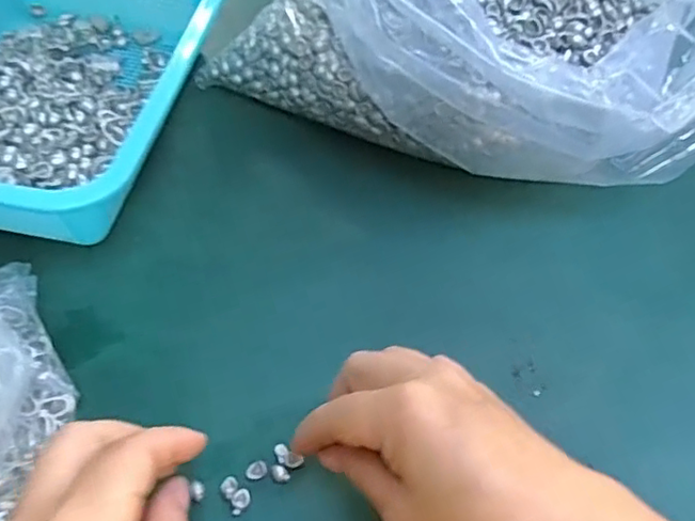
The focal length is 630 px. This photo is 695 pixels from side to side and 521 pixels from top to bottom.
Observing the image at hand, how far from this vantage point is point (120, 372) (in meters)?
0.333

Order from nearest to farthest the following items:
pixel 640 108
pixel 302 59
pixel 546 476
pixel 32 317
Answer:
pixel 546 476
pixel 32 317
pixel 640 108
pixel 302 59

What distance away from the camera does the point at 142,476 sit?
233mm

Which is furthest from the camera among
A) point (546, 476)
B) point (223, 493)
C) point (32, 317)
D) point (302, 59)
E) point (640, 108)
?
point (302, 59)

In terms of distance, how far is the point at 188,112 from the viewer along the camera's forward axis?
45.7 cm

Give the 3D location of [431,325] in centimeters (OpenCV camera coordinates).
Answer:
(5.2, 3.9, 38.3)

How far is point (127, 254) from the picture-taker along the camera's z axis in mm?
380

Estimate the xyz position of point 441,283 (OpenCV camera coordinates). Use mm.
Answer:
(61, 15, 402)

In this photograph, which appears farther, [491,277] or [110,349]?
[491,277]

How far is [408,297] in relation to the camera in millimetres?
393

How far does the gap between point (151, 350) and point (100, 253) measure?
0.073 metres

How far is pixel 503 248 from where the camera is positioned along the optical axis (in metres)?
0.416

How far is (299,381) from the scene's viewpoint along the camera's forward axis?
345 mm

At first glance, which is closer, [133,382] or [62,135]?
[133,382]

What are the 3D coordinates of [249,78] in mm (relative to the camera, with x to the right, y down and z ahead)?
(-70, -131, 454)

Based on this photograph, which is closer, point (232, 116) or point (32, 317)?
point (32, 317)

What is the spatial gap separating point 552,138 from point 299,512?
25.5 cm

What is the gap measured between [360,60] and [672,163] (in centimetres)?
21.3

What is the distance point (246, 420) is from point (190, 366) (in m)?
0.044

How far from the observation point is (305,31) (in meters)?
0.432

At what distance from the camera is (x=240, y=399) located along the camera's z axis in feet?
1.098

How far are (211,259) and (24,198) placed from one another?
0.109 meters

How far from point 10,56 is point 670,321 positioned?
0.479 metres
